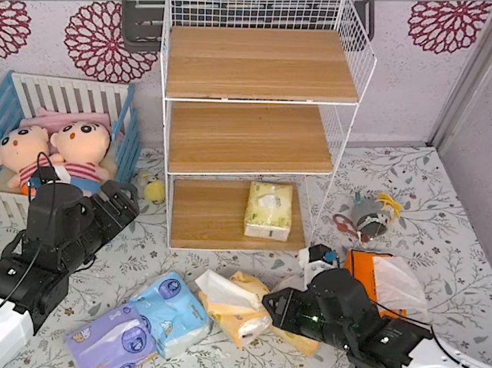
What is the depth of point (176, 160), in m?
0.878
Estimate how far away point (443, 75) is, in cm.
113.4
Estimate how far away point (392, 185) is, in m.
1.160
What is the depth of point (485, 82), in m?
1.092
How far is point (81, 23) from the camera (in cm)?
102.6
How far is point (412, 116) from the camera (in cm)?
123.8
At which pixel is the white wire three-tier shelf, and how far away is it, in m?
(261, 88), 0.740 m
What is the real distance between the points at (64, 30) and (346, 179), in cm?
73.6
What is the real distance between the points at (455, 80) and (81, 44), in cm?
87.6
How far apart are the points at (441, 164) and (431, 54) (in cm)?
27.7
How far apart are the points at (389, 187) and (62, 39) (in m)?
0.829
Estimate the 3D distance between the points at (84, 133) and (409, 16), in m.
0.731
